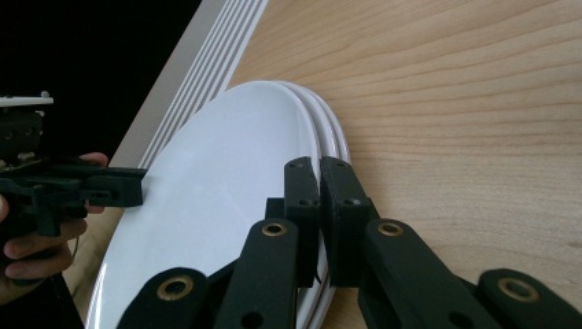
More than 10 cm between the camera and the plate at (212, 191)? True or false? true
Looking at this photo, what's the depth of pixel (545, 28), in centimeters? approx. 11.4 cm
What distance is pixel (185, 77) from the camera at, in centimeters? approx. 43.0 cm
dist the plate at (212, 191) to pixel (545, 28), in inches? approx. 7.6 in
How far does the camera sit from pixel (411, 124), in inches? approx. 5.3 in
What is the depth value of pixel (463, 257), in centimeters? approx. 9.8 cm
